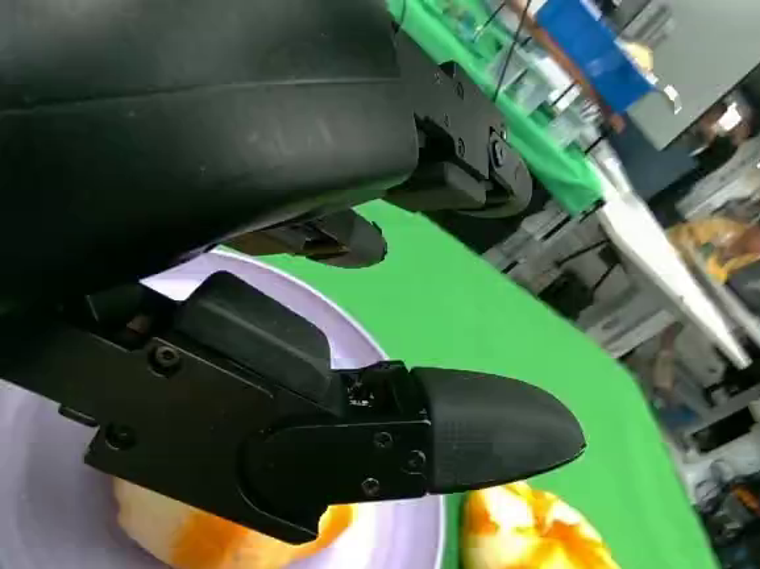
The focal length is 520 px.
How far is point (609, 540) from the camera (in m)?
0.392
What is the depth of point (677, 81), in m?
1.164
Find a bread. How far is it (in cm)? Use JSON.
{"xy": [203, 545], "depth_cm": 16.4}
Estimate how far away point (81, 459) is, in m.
0.180
